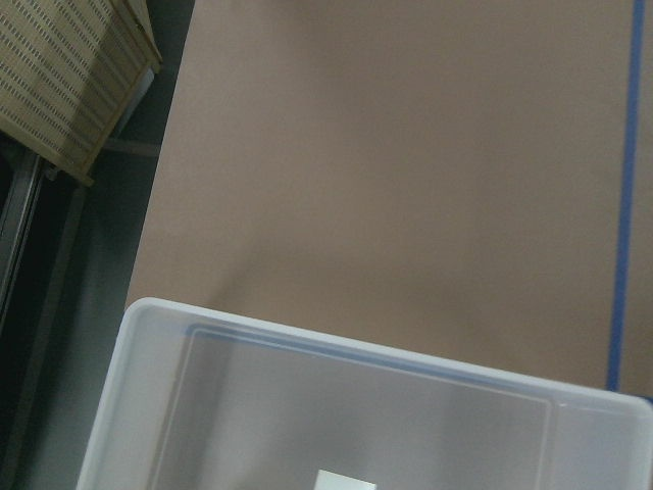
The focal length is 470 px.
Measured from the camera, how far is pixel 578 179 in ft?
1.307

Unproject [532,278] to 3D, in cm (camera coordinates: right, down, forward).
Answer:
(16.6, 2.5, 38.4)

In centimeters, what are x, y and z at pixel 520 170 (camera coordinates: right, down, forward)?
(16.3, -6.5, 39.9)

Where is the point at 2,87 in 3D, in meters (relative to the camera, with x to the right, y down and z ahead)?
(-0.603, -0.299, 0.877)

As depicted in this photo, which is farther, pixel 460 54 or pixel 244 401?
pixel 460 54

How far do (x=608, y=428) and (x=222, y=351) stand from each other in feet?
0.997

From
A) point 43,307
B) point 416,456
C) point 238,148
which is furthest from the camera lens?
point 43,307

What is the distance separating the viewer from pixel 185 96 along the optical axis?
1.332 feet

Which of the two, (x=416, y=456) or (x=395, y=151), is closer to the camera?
(x=416, y=456)

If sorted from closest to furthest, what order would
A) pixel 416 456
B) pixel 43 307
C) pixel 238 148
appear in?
pixel 416 456, pixel 238 148, pixel 43 307

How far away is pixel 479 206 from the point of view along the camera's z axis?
394 millimetres

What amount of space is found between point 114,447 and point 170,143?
23.7 centimetres

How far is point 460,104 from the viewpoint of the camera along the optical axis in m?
0.409

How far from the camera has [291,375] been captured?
0.369 meters

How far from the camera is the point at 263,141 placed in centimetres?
40.2

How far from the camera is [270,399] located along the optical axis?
1.200ft

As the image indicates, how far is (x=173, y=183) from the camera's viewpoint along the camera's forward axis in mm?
394

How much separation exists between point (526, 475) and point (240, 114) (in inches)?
14.44

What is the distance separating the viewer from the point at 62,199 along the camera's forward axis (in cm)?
120.7

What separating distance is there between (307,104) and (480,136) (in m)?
0.150

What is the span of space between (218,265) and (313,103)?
16.0 cm

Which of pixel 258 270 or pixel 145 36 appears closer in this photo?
pixel 258 270

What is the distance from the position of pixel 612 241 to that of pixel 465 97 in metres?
0.171
